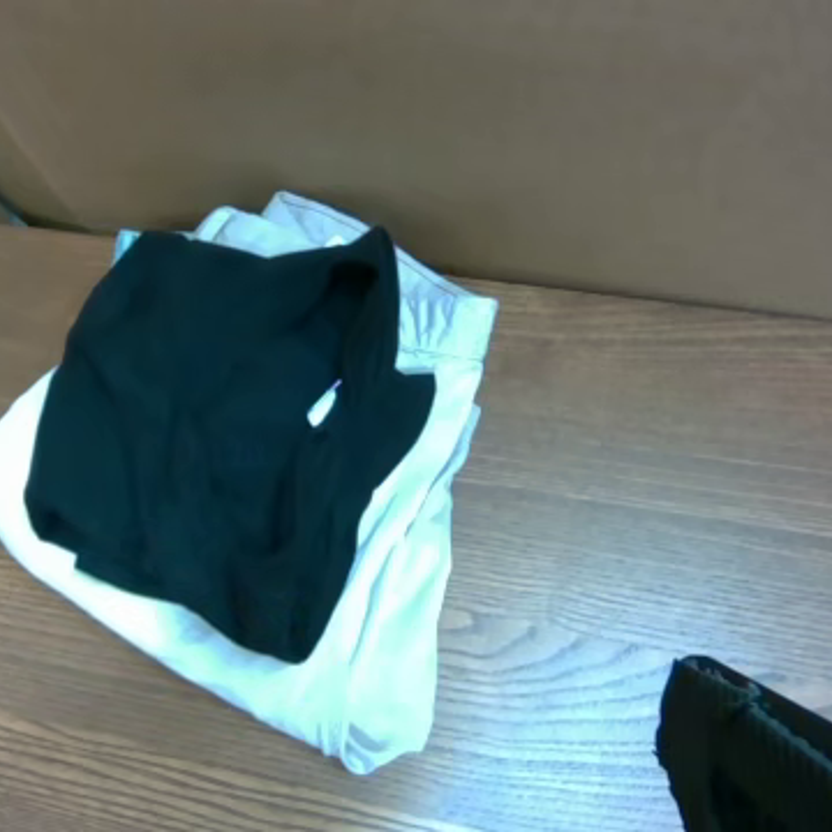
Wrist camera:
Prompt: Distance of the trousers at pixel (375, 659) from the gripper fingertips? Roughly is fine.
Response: 0.36 m

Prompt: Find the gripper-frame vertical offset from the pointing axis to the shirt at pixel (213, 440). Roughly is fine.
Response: down 0.13 m

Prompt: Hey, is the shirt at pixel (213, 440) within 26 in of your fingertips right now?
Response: yes

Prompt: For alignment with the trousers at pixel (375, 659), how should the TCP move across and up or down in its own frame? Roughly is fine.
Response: right 0.04 m / down 0.25 m

